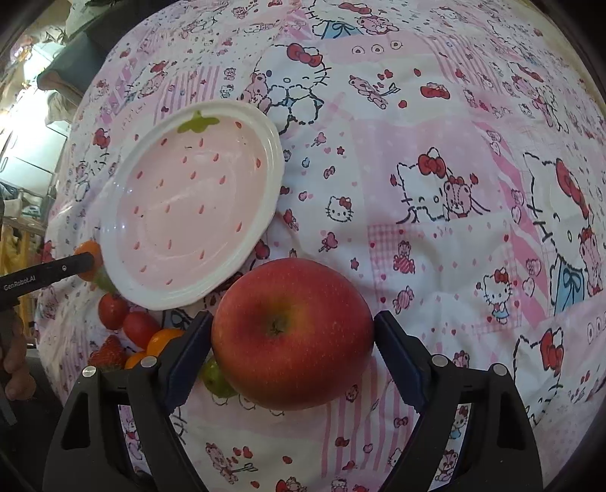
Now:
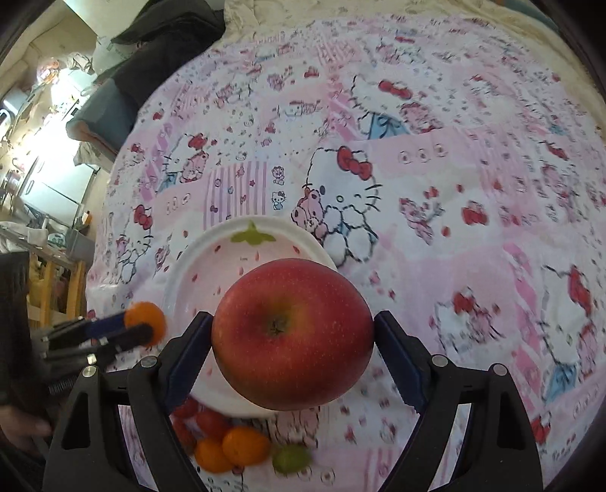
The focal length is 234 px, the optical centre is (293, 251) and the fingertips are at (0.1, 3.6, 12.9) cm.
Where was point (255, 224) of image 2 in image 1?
[200, 111]
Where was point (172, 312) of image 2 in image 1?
[113, 214]
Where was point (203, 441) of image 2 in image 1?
[133, 355]
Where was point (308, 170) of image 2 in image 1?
[257, 62]
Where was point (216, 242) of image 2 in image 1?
[162, 136]
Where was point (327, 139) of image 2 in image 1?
[279, 39]
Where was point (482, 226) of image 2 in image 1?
[444, 100]
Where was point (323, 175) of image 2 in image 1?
[271, 63]
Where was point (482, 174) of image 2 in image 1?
[441, 62]
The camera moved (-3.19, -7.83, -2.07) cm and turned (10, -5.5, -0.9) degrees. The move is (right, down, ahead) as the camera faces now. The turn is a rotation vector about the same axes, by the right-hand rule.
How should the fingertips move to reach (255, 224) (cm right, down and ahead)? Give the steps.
Same point in image 1: (200, 111)
Lens distortion: too large to triangulate
Estimated depth ≈ 24.2 cm
Right of the camera = (x - centre x) * depth / focal length = (255 - 293) * 24.2 / 234 = -3.9 cm
Down from the camera = (y - centre y) * depth / focal length = (224 - 251) * 24.2 / 234 = -2.8 cm
From the fingertips = (right, down, depth) - fingertips = (-3.9, -2.8, 24.2) - (0.1, 3.6, 12.9) = (-4.0, -6.4, 11.3) cm
Is that point where the fingertips would close? no
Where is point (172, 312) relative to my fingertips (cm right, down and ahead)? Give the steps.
Same point in image 1: (113, 214)
Lens distortion: too large to triangulate
Estimated depth ≈ 23.2 cm
Right of the camera ≈ -13.7 cm
Down from the camera ≈ 6.8 cm
From the fingertips = (right, down, depth) - fingertips = (-13.7, 6.8, 23.2) - (0.1, 3.6, 12.9) = (-13.8, 3.2, 10.3) cm
Is that point where the fingertips would close? no
